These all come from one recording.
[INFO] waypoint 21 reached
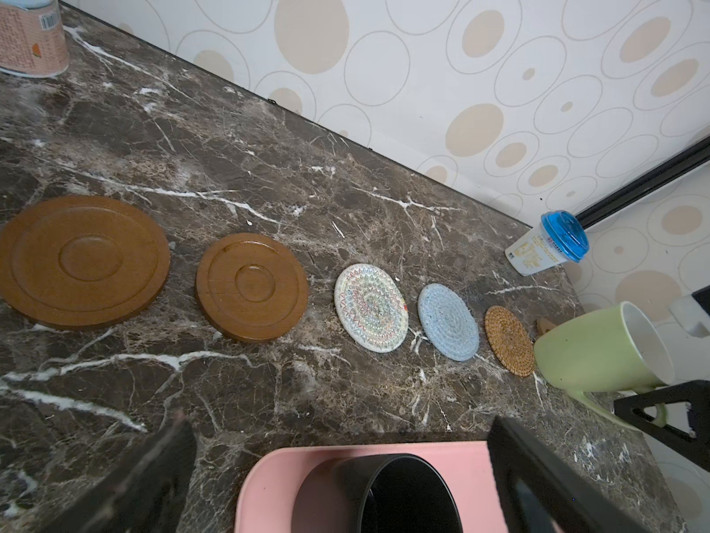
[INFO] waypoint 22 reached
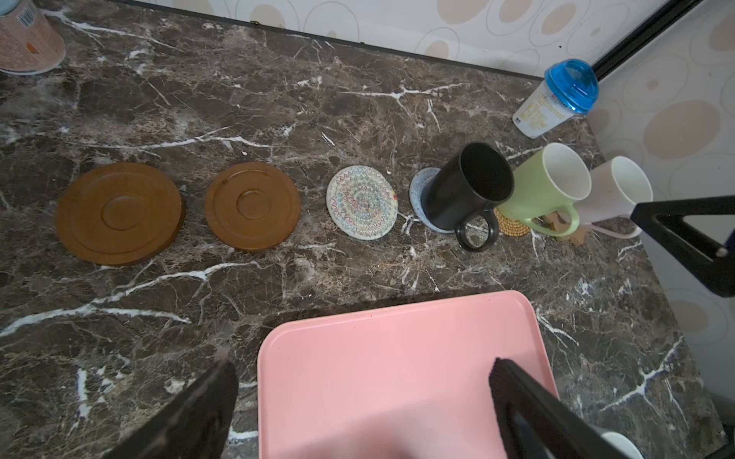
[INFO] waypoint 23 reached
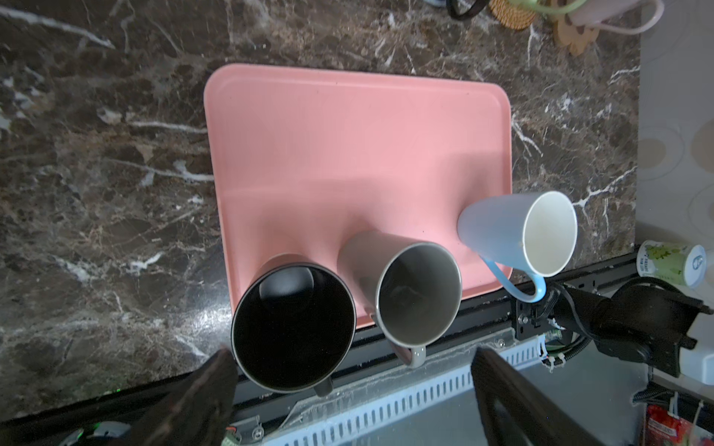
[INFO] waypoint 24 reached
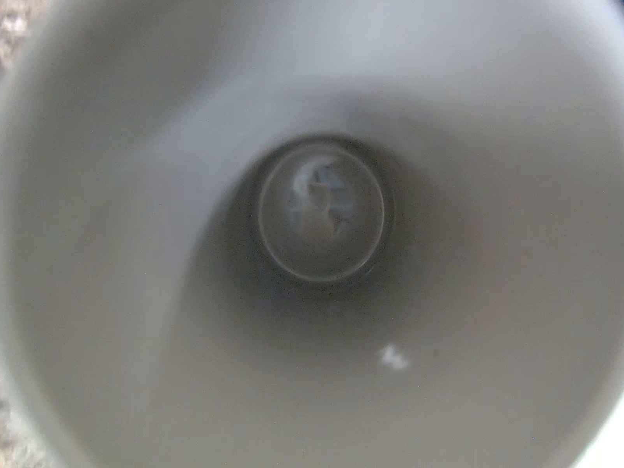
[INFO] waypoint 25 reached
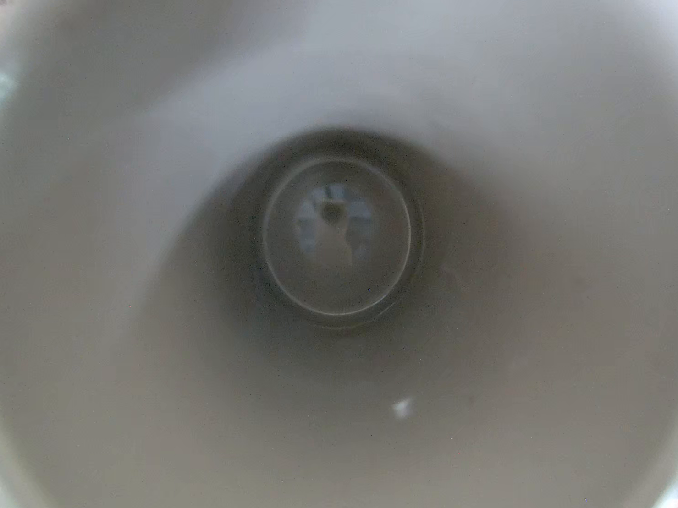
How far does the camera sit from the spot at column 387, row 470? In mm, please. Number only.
53

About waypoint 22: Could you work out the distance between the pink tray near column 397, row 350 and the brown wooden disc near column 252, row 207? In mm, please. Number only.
245

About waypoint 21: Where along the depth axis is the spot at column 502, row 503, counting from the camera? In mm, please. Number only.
92

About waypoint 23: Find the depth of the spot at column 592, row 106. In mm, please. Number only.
430

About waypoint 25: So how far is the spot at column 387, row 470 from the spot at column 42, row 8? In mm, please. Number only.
73

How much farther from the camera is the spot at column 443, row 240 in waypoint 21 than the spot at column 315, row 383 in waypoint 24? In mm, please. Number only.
459

